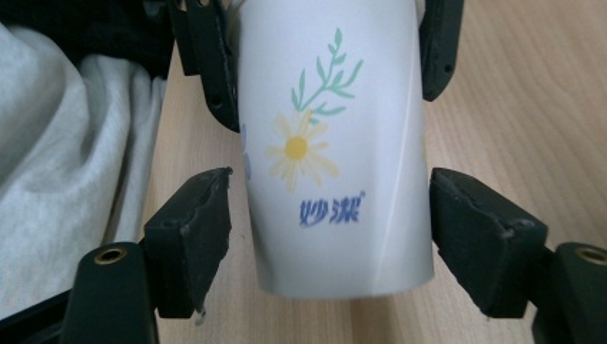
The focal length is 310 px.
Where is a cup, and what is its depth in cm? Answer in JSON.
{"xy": [329, 144], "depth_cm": 6.6}
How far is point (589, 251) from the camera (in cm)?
6.2
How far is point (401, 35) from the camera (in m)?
0.084
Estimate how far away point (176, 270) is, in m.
0.066
